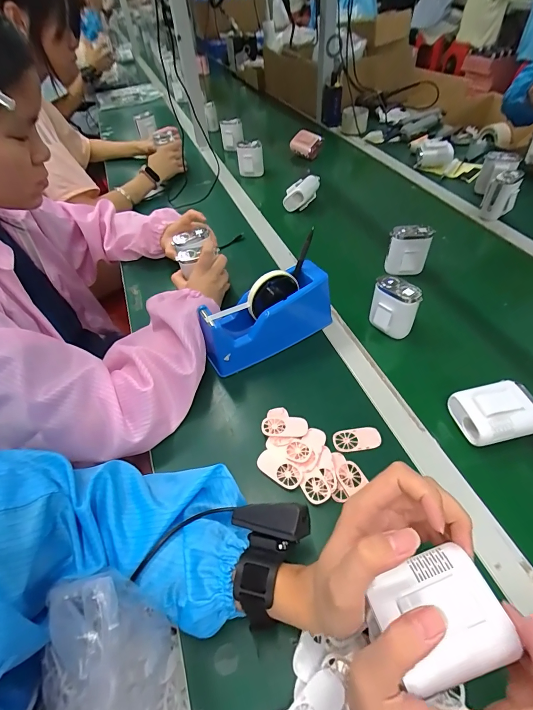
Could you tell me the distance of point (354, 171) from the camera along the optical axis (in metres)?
1.43

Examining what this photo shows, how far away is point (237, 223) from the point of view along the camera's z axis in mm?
770

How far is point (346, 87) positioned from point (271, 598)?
1.38 m

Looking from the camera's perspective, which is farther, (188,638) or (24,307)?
(24,307)

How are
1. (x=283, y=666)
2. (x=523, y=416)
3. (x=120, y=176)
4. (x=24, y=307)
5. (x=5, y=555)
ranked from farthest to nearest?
1. (x=120, y=176)
2. (x=24, y=307)
3. (x=523, y=416)
4. (x=283, y=666)
5. (x=5, y=555)

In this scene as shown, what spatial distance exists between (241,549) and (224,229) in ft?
2.15

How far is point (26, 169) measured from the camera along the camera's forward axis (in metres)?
0.44

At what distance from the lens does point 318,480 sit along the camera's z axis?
0.41 metres

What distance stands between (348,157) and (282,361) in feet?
3.80

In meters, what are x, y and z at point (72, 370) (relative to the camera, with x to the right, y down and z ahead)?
(-0.232, 0.019, 0.419)

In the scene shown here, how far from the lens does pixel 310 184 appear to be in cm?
83.0

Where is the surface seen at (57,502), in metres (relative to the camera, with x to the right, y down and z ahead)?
(-0.186, 0.132, 0.314)

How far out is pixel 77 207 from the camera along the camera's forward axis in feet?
2.52

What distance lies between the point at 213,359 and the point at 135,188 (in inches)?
27.34

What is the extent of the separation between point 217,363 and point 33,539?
29.0 cm

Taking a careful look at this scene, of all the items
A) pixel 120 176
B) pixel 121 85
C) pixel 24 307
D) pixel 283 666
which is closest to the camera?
pixel 283 666

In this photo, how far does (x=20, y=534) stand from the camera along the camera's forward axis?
0.903 ft

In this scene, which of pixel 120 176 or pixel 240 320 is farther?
pixel 120 176

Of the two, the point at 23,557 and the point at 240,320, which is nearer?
the point at 23,557

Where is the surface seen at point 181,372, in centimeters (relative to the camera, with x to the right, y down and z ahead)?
(-11.3, 2.3, 46.4)

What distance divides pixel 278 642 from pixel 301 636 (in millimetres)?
23

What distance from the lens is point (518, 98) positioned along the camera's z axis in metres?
0.97

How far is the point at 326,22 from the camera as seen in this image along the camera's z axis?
1.04 meters
